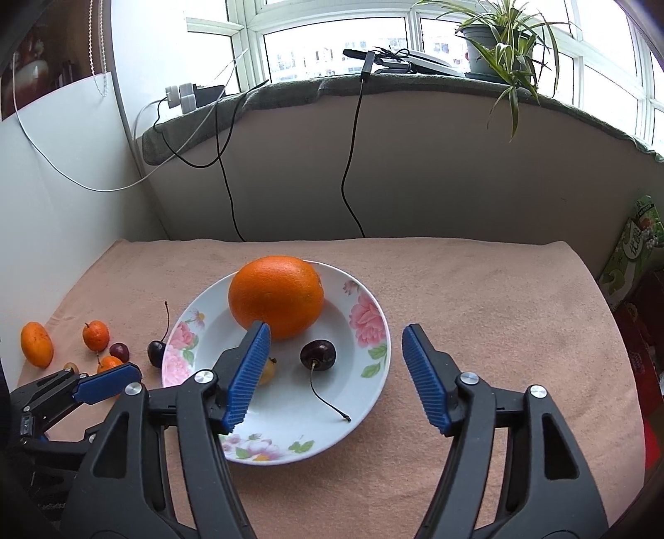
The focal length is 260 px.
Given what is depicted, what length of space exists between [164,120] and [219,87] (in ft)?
0.518

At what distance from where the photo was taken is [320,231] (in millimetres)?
459

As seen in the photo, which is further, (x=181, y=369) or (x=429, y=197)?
(x=429, y=197)

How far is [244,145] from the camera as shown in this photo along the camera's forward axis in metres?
0.380

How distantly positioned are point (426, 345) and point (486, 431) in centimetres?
4.8

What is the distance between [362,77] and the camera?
284 mm

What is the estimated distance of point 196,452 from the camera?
4.2cm

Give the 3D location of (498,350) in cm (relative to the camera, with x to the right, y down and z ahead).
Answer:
(13.4, 7.2, 16.8)

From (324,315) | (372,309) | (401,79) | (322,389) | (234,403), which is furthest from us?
(401,79)

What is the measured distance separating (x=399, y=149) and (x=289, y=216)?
22.4 centimetres

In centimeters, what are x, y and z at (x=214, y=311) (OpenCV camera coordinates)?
(-11.0, 4.5, 21.4)

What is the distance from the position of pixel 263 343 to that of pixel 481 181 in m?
0.403

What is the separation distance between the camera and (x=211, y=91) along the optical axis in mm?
390

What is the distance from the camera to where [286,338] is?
0.617 feet

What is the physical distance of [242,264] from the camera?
0.976ft

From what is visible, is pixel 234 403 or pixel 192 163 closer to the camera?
pixel 234 403

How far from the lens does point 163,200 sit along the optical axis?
1.626 feet

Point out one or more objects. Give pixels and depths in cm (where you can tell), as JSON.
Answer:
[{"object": "dark cherry", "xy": [318, 354], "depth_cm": 16.9}, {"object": "white floral plate", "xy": [365, 365], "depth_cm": 15.9}, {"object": "potted plant", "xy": [498, 37]}, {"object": "stemmed cherry", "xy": [156, 353], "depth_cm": 18.3}, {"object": "pink cloth", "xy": [498, 299], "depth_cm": 20.7}, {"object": "small yellow-brown fruit", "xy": [267, 371]}]
